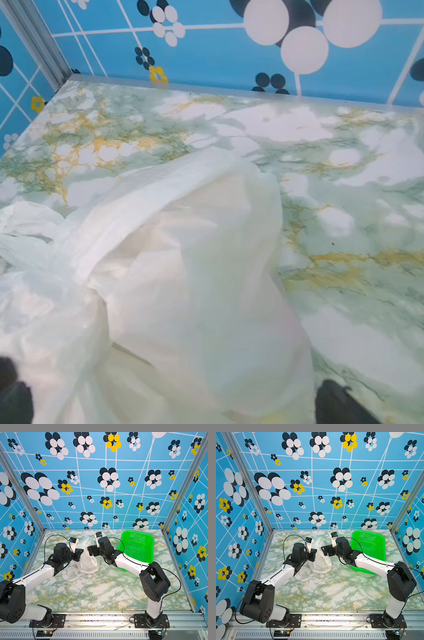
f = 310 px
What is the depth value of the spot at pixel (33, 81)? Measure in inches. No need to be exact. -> 22
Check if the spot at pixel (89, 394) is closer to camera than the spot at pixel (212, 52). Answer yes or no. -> yes
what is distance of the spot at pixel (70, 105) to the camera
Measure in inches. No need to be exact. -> 20
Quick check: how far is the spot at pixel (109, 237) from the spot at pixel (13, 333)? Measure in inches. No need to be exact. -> 2
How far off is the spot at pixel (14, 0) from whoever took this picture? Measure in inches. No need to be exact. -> 19
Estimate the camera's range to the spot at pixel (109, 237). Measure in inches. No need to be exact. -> 6
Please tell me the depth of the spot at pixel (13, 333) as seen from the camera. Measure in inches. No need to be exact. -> 5
